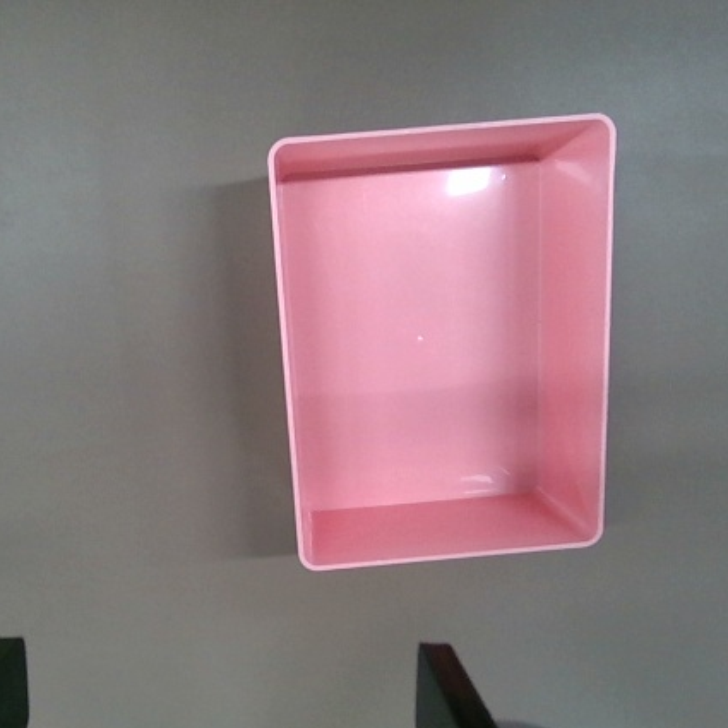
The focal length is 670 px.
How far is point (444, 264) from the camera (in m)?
0.57
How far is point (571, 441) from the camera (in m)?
0.54
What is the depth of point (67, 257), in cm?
56.2
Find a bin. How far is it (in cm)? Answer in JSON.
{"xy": [576, 328], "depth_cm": 52.2}
